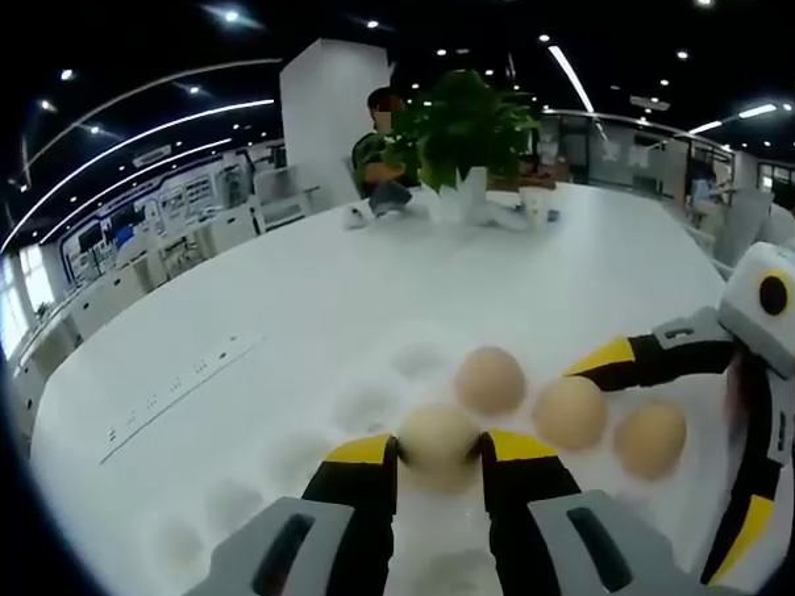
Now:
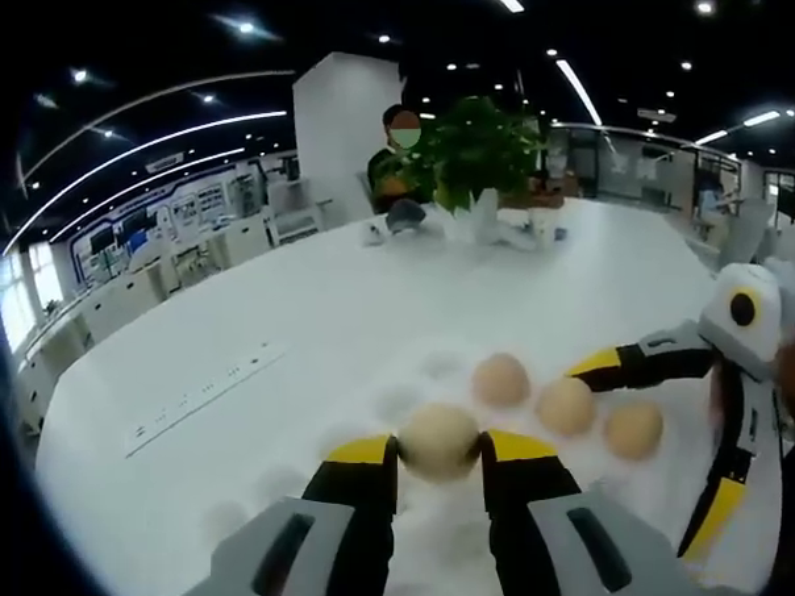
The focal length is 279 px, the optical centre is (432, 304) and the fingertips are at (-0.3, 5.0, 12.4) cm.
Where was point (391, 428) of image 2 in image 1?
[380, 426]
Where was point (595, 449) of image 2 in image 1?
[607, 464]
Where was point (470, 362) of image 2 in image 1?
[457, 354]
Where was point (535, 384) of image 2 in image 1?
[532, 384]
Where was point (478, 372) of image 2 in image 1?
[466, 368]
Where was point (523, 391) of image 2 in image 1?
[518, 391]
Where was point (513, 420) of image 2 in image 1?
[510, 424]
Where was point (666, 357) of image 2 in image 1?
[685, 350]
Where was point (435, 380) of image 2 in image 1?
[418, 374]
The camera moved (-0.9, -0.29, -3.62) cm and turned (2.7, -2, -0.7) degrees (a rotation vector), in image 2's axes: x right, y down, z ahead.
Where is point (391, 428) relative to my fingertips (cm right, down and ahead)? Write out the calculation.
Same point in image 1: (380, 426)
Lens distortion: too large to triangulate
Depth by eye ≈ 17.2 cm
Right of the camera ≈ -2.7 cm
Down from the camera ≈ 8.2 cm
Offset = (right, down, depth) - fingertips = (-2.7, 8.2, 17.2) - (-0.3, 5.0, 12.4) = (-2.4, 3.2, 4.8) cm
Is that point where the fingertips would close? no
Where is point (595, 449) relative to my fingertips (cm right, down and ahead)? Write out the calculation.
Same point in image 1: (607, 464)
Lens distortion: too large to triangulate
Depth by eye ≈ 13.5 cm
Right of the camera ≈ 10.1 cm
Down from the camera ≈ 9.0 cm
Offset = (right, down, depth) - fingertips = (10.1, 9.0, 13.5) - (-0.3, 5.0, 12.4) = (10.4, 4.0, 1.1) cm
Is that point where the fingertips would close? no
